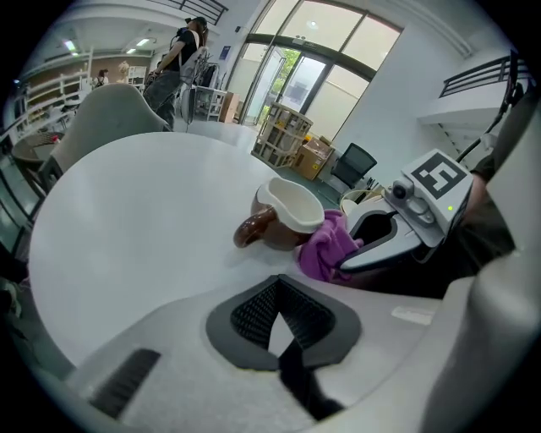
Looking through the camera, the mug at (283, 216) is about 13.2 cm away.
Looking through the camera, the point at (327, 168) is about 261.4 cm away.
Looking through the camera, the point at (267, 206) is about 13.6 cm away.
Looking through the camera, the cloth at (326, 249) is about 14.7 cm away.
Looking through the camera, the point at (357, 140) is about 234.0 cm away.
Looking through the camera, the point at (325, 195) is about 225.7 cm away.
